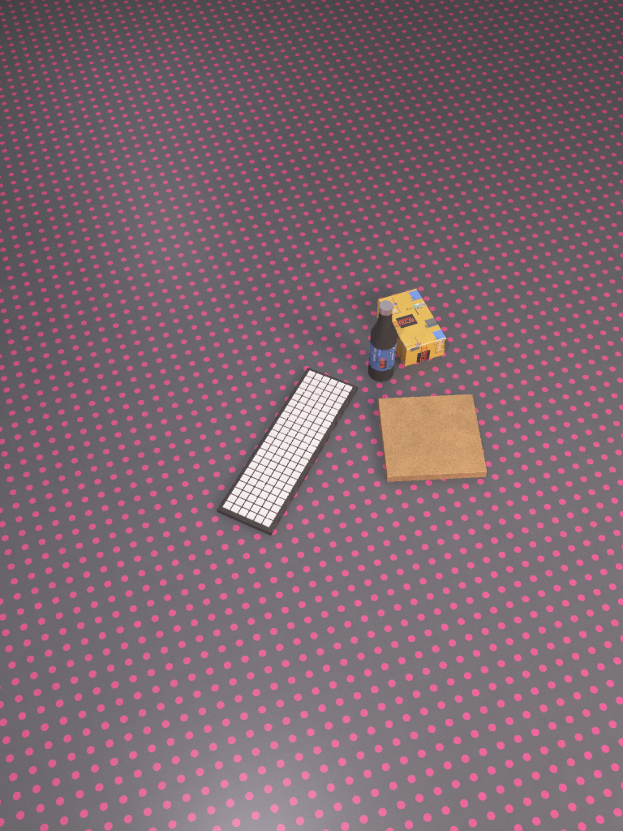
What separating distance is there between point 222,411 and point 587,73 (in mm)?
1645

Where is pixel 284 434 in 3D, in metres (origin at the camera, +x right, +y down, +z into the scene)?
(-0.061, 0.043, 2.286)

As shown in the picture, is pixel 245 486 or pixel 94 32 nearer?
pixel 245 486

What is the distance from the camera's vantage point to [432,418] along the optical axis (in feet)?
7.550

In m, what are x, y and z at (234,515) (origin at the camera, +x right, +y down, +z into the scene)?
(-0.163, 0.213, 2.162)

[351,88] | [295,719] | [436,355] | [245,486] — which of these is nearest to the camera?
[295,719]

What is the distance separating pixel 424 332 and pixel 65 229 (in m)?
1.011

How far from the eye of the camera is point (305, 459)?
2242 mm

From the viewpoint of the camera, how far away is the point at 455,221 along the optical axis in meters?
2.712

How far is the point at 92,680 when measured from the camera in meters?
1.962

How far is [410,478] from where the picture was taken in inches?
87.42

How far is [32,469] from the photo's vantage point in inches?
88.57

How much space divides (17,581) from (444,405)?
1.003m

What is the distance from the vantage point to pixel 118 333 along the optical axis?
8.148 ft

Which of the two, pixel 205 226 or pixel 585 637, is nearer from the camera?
pixel 585 637

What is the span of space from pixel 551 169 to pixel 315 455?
117.0 cm

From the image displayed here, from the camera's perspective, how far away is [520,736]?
1895mm
